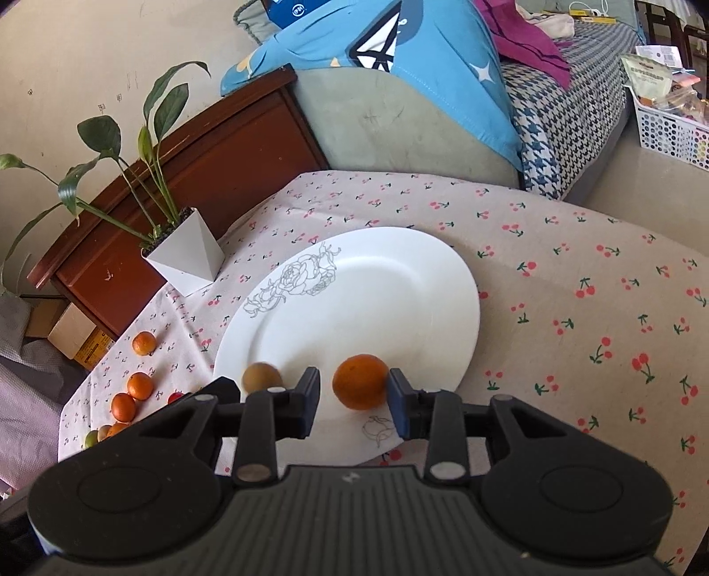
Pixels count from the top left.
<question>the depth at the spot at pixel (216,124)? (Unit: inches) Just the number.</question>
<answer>15.1</answer>
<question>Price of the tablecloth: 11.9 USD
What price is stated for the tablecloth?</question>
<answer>11.9 USD</answer>
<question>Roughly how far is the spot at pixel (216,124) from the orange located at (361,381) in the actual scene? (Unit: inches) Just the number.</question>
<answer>15.9</answer>
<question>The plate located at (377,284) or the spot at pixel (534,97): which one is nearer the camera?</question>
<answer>plate located at (377,284)</answer>
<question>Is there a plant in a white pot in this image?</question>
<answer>Yes, a leafy green plant stands in a white pot.</answer>
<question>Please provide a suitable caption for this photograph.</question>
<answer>A black gripper reaches toward a round orange object on a white plate.</answer>
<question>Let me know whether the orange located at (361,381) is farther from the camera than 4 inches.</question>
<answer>yes</answer>
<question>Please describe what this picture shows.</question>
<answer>A black gripper is positioned over a white plate holding round, fruit-like objects on a table with a cherry-patterned cloth, with a potted plant and a bed nearby.</answer>
